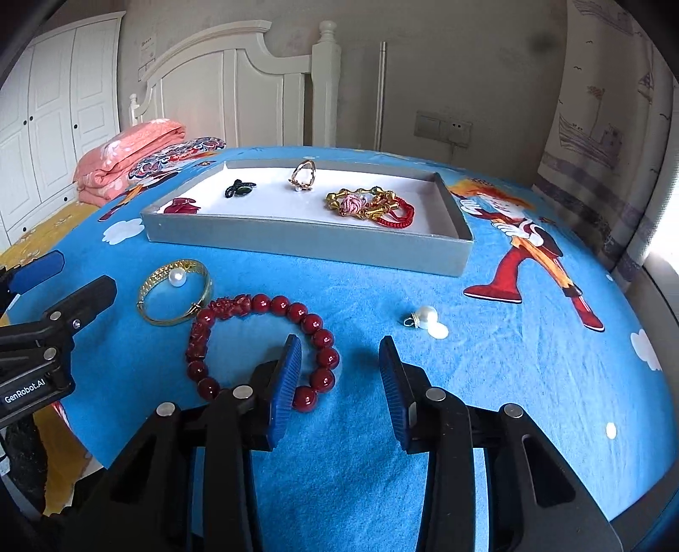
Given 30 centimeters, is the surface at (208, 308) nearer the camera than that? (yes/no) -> Yes.
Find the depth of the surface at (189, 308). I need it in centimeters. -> ~15.2 centimeters.
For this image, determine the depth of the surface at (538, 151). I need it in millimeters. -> ~565 millimeters.
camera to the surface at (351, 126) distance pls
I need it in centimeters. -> ~78.4 centimeters.
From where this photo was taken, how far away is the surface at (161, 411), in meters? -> ~0.062 meters.
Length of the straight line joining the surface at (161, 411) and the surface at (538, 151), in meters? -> ~0.947 meters.
